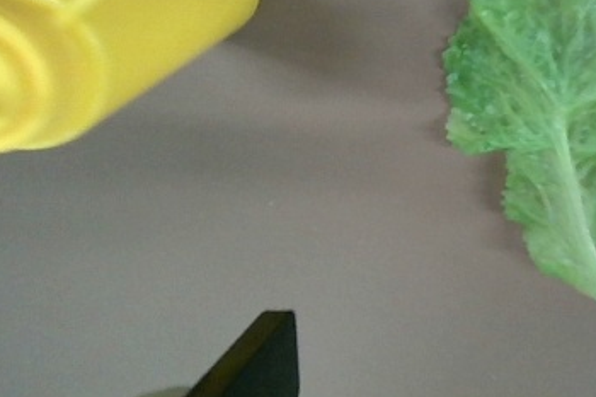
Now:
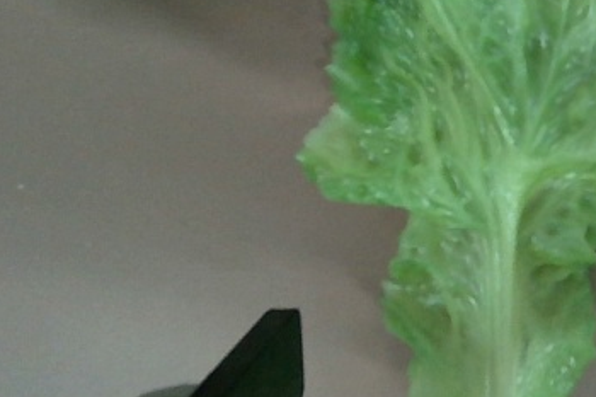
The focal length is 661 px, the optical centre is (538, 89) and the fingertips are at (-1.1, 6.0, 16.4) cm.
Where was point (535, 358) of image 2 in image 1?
[589, 208]
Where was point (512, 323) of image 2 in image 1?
[576, 189]
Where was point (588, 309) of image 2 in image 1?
out of view
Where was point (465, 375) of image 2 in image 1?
[560, 223]
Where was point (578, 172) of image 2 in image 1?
[587, 110]
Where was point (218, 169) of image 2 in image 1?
[390, 161]
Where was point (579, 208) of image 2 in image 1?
[591, 128]
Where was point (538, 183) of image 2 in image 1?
[571, 118]
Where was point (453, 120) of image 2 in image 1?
[520, 99]
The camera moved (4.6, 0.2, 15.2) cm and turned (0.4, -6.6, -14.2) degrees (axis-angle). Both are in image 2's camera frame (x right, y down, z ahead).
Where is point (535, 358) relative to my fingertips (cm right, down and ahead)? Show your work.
In image 1: (589, 208)
Lens distortion: small
Corrected for the turn = (589, 208) rotated by (-0.4, 6.6, 14.2) degrees = (634, 233)
Shift in y = 233 - 358 = -125 px
Pixels from centre = 233 - 89 = 144 px
Depth = (focal length * move down - pixels from centre * move ahead) / shift = (661 * 0.2 - 144 * 15.2) / (-125) = (132.2 - 2188.8) / (-125) = -2056.6 / (-125) = 16.5 cm
Right of the camera = (x - centre x) * depth / focal length = (535 - 538) * 16.5 / 661 = -0.1 cm
Down from the camera = (y - centre y) * depth / focal length = (358 - 89) * 16.5 / 661 = 6.7 cm
Offset = (right, down, depth) - fingertips = (-0.1, 6.7, 16.5) - (-1.1, 6.0, 16.4) = (1.0, 0.7, 0.1) cm
Would closing now pinch that exact spot? yes
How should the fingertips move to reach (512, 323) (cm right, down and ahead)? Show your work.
In image 1: (576, 189)
Lens distortion: small
Corrected for the turn = (576, 189) rotated by (-0.4, 6.6, 14.2) degrees = (626, 211)
Shift in x = 626 - 512 = 114 px
Pixels from centre = 626 - 538 = 88 px
Depth = (focal length * move right - pixels from centre * move ahead) / shift = (661 * 4.6 - 88 * 15.2) / 114 = (3040.6 - 1337.6) / 114 = 1703 / 114 = 14.9 cm
Right of the camera = (x - centre x) * depth / focal length = (512 - 538) * 14.9 / 661 = -0.6 cm
Down from the camera = (y - centre y) * depth / focal length = (323 - 89) * 14.9 / 661 = 5.3 cm
Offset = (right, down, depth) - fingertips = (-0.6, 5.3, 14.9) - (-1.1, 6.0, 16.4) = (0.5, -0.7, -1.5) cm
Would closing now pinch that exact spot? yes
